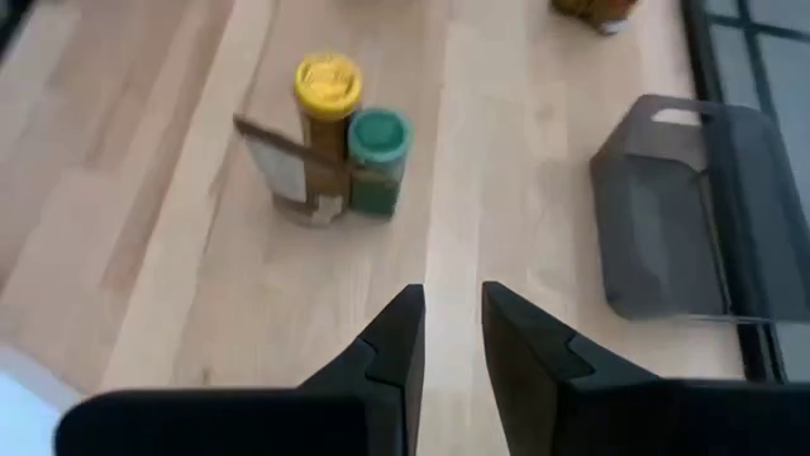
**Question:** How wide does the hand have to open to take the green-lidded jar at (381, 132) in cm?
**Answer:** 4.0 cm.

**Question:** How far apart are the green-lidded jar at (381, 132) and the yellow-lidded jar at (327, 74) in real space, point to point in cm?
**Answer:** 6.1 cm.

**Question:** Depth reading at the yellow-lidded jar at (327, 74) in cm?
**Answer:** 29.4 cm.

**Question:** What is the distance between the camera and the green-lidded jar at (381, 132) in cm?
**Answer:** 28.4 cm.

